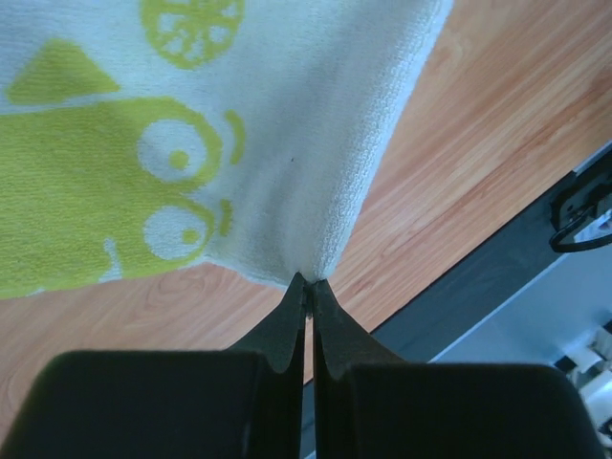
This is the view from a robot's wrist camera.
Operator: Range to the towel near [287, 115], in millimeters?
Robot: 145 mm.
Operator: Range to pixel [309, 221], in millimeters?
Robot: 135 mm.
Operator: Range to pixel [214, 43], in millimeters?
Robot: 126 mm.
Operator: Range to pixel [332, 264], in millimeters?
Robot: 134 mm.
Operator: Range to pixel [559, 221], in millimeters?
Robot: 316 mm.
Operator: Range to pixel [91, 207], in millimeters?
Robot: 136 mm.
